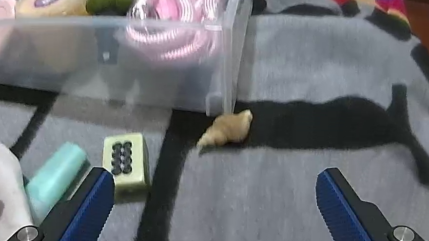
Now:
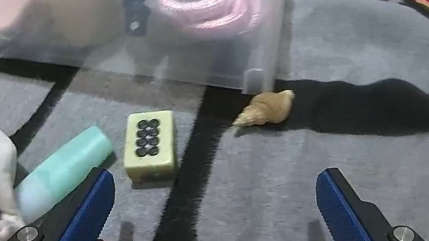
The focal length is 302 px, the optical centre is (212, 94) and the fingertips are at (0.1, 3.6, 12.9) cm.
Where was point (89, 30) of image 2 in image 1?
[66, 58]
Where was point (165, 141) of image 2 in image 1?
[137, 160]
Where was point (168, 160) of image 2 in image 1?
[141, 178]
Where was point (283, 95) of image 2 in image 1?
[242, 116]
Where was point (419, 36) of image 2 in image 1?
[379, 52]
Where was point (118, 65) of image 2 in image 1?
[94, 90]
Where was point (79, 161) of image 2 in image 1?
[62, 179]
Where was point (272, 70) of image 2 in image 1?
[232, 94]
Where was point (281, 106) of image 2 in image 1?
[240, 126]
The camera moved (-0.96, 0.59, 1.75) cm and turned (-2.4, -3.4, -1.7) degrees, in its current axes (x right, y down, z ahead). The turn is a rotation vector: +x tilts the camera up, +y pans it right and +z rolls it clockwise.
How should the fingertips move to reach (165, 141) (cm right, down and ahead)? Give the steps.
Same point in image 1: (137, 160)
Lens distortion: too large to triangulate
Depth by eye ≈ 14.7 cm
Right of the camera = (x - centre x) · depth / focal length = (165 - 212) · 14.7 / 302 = -2.3 cm
Down from the camera = (y - centre y) · depth / focal length = (141 - 94) · 14.7 / 302 = 2.3 cm
From the fingertips = (right, down, depth) - fingertips = (-2.3, 2.3, 14.7) - (0.1, 3.6, 12.9) = (-2.4, -1.3, 1.8) cm
Is that point where the fingertips would close? no
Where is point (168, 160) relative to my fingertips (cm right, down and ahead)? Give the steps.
Same point in image 1: (141, 178)
Lens distortion: too large to triangulate
Depth by eye ≈ 13.9 cm
Right of the camera = (x - centre x) · depth / focal length = (168 - 212) · 13.9 / 302 = -2.0 cm
Down from the camera = (y - centre y) · depth / focal length = (160 - 94) · 13.9 / 302 = 3.0 cm
From the fingertips = (right, down, depth) - fingertips = (-2.0, 3.0, 13.9) - (0.1, 3.6, 12.9) = (-2.1, -0.6, 1.0) cm
Is that point where the fingertips would close? maybe
